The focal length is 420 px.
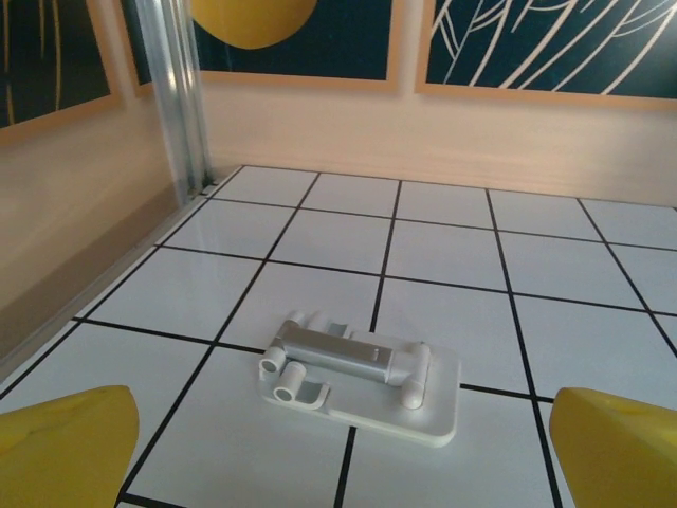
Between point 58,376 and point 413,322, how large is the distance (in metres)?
0.23

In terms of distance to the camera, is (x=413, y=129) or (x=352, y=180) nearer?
(x=413, y=129)

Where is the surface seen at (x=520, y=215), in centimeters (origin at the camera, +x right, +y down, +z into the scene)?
(19.3, -4.3, 43.6)

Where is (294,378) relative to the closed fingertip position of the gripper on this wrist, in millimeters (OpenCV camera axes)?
(-24, 32, 135)

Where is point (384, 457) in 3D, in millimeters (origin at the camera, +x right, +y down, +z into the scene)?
(24, 102, 212)

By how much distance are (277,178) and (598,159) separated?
1.173ft

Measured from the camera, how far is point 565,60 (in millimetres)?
404

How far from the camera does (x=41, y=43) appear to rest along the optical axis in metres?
0.33

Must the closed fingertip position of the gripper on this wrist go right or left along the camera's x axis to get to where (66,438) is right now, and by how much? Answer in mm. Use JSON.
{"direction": "left", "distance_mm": 48}

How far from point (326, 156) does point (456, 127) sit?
0.503 feet

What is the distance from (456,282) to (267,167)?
0.984 feet

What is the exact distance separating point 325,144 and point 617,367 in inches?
14.39

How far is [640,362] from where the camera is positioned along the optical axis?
0.27 meters

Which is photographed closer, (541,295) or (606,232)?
(541,295)

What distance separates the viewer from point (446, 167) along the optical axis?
0.48m

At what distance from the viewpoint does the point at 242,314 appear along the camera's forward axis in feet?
0.99

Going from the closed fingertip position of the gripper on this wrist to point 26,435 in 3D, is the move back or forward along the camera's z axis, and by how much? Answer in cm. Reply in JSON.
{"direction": "back", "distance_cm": 2.4}

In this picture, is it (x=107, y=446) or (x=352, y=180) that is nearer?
(x=107, y=446)

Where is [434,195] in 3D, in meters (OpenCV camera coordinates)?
(0.110, -0.069, 0.470)

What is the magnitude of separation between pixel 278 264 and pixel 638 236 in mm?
347

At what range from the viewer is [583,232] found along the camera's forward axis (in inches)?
16.05

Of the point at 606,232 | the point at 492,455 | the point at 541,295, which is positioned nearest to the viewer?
the point at 492,455

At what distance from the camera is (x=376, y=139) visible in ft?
1.58

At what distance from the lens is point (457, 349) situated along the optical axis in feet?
0.90

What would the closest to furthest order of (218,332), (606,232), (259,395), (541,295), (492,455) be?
(492,455) < (259,395) < (218,332) < (541,295) < (606,232)

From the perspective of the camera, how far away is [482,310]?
30.9 cm

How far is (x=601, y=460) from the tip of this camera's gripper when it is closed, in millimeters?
51
